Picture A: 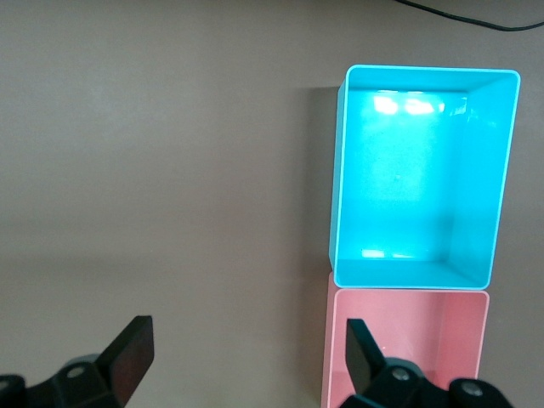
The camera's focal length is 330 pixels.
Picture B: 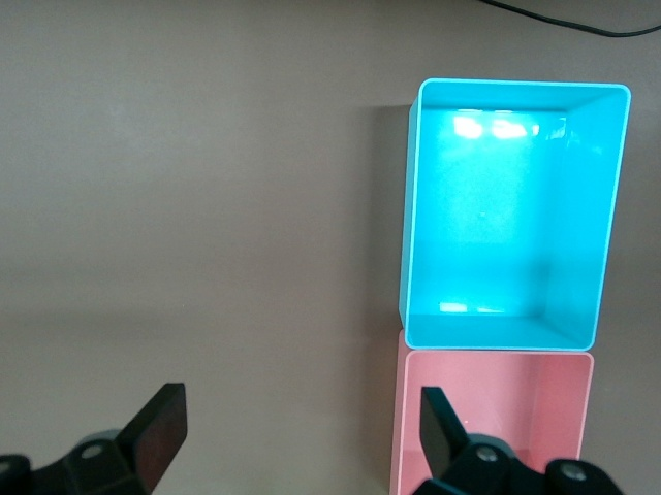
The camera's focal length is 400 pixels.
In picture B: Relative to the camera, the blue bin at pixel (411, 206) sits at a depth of 48.9 cm.
